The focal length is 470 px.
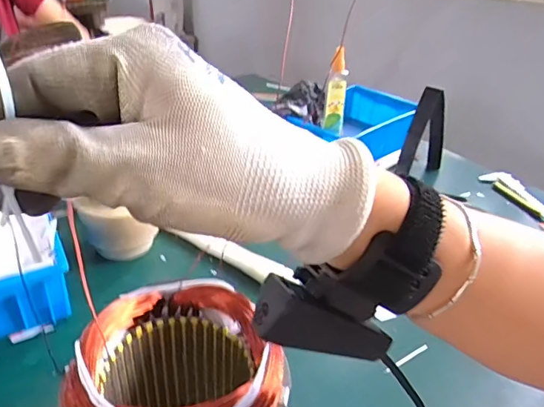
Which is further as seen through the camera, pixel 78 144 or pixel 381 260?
pixel 381 260

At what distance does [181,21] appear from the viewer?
2675 mm

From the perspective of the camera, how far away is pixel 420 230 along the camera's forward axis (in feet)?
0.64

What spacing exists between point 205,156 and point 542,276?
17.8 cm

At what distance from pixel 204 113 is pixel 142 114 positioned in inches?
0.85

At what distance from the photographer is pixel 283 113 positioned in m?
0.98

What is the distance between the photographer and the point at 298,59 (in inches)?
80.80

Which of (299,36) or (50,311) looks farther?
(299,36)

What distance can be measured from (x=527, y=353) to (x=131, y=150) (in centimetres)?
22.7

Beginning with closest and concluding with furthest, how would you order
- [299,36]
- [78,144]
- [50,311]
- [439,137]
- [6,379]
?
[78,144] → [6,379] → [50,311] → [439,137] → [299,36]

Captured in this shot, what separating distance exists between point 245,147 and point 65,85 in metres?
0.06

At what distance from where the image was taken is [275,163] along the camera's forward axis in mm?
162

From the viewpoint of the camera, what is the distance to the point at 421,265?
19.9 centimetres

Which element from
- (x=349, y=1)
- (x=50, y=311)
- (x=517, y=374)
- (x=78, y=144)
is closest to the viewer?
(x=78, y=144)

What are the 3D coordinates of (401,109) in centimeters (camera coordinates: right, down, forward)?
(28.9, -21.0, 105.4)

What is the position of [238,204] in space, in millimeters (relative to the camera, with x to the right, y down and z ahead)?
(-12, 1, 160)

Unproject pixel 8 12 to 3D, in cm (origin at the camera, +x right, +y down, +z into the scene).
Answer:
(-70.2, -50.9, 123.6)

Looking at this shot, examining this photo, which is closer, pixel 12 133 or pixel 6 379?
pixel 12 133

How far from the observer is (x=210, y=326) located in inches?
14.68

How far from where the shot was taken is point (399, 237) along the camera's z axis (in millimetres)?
197

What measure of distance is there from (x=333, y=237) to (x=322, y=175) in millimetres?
28

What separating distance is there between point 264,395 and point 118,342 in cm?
11.9

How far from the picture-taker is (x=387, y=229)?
0.647 feet
